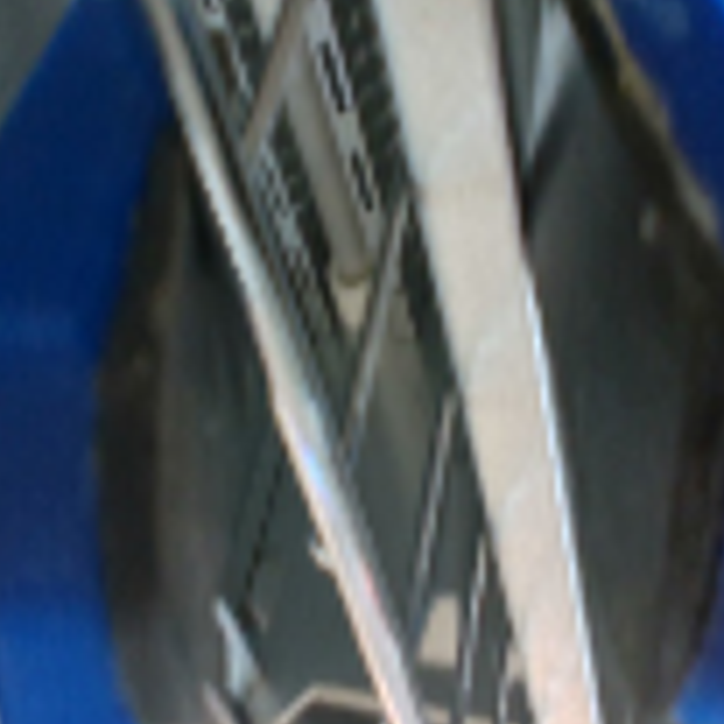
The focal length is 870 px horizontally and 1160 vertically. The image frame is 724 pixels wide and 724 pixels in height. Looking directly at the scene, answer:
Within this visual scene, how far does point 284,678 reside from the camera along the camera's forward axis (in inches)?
8.11

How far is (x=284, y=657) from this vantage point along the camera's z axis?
0.207m

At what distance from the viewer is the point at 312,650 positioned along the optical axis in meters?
0.206

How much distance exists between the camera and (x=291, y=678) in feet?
0.674

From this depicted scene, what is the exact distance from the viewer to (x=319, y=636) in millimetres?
206
